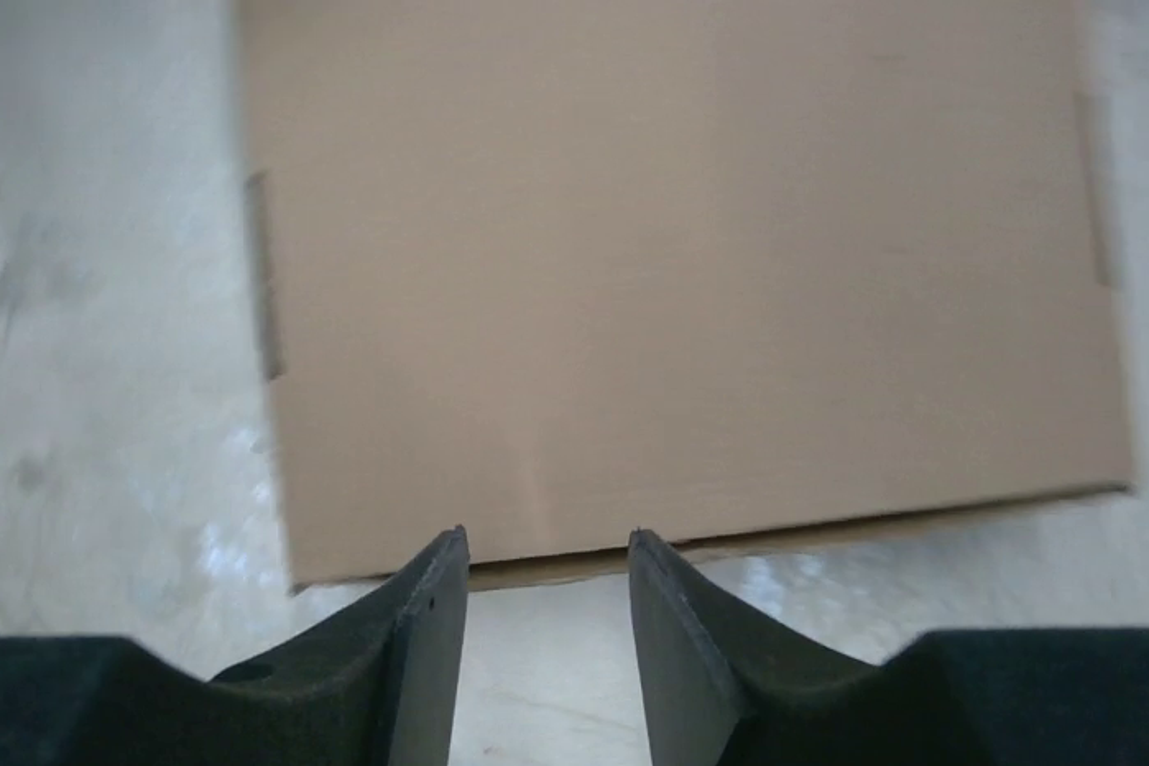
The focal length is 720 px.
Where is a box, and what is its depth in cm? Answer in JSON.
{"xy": [682, 255], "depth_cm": 21.1}
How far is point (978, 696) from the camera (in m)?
0.034
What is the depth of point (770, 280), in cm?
21.1
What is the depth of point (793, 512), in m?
0.211
